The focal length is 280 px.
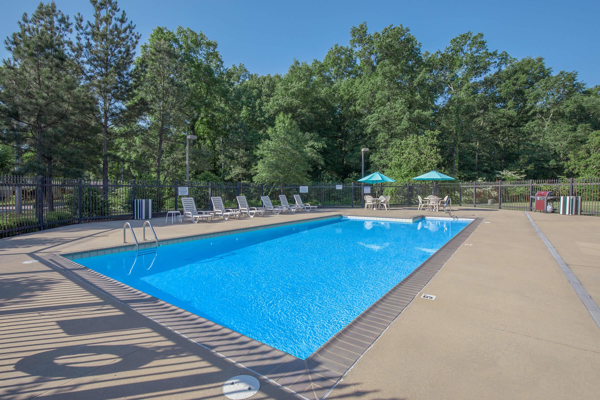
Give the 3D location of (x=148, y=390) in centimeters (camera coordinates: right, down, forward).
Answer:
(-96, 121, 180)

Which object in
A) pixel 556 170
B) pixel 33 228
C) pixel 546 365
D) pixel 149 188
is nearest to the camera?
pixel 546 365

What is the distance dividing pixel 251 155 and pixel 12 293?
66.1 ft

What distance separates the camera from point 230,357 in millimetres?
2207

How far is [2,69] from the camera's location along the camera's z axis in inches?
469

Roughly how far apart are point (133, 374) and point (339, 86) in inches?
1152

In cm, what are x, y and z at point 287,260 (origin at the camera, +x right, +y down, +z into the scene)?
(-29, 139, 656)

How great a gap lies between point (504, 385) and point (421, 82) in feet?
90.1

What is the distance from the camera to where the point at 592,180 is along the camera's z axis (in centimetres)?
1917

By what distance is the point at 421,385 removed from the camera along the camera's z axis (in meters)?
1.88

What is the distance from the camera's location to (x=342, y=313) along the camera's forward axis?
3.87 metres

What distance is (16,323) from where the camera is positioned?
2.72 metres

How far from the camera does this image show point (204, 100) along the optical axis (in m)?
25.3

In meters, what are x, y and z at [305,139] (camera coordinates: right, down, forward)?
(0.40, -4.68, 22.14)

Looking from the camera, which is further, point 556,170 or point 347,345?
point 556,170

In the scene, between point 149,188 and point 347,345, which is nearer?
point 347,345

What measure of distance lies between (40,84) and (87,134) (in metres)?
2.53

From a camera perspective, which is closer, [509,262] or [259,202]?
[509,262]

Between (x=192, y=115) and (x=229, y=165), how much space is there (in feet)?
15.5

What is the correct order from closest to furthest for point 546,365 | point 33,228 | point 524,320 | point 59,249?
1. point 546,365
2. point 524,320
3. point 59,249
4. point 33,228

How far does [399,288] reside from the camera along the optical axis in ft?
12.6

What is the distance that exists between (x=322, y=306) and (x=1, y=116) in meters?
15.0

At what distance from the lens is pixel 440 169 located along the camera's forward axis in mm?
23016
